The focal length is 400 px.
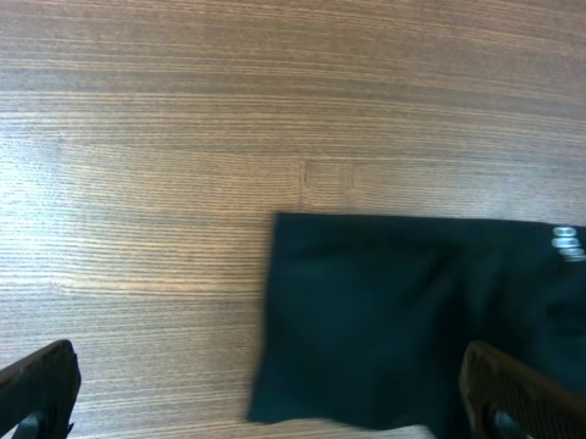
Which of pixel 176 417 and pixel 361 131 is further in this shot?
pixel 361 131

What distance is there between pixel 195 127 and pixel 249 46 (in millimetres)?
70

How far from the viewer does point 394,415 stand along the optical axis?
298 millimetres

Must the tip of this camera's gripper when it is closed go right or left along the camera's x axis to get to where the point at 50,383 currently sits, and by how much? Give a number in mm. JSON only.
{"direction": "left", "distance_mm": 45}

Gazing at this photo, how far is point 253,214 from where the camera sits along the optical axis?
0.279 meters

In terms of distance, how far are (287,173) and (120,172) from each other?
11.4cm

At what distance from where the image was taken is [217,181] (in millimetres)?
273

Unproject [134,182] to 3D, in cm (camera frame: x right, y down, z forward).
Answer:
(-10.6, -2.5, 26.1)

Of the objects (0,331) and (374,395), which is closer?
(0,331)

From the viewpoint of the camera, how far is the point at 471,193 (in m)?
0.319

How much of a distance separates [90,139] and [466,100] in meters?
0.282

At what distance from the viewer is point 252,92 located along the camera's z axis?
281mm

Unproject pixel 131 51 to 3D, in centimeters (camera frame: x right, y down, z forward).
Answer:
(-11.0, -11.4, 26.2)

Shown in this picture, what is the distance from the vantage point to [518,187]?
0.329 meters

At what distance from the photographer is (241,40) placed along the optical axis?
280 mm

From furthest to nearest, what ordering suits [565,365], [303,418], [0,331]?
[565,365]
[303,418]
[0,331]

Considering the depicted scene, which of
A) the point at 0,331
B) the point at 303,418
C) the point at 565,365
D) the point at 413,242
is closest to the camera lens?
the point at 0,331

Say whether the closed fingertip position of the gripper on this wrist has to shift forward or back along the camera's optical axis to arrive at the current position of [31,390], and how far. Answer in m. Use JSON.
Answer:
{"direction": "back", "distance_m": 0.021}

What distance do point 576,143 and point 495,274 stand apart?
0.445 feet

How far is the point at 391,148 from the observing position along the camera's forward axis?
0.997ft

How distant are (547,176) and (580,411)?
1.064 feet

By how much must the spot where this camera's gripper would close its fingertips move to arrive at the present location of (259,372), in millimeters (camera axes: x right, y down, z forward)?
(-18, 74, 182)

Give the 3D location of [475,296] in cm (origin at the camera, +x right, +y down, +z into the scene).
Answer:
(14.3, 6.1, 31.7)

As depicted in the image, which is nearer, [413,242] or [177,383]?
[177,383]

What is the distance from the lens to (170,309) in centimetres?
26.4

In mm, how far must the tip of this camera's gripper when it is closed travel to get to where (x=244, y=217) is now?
188

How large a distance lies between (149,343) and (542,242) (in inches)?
12.41
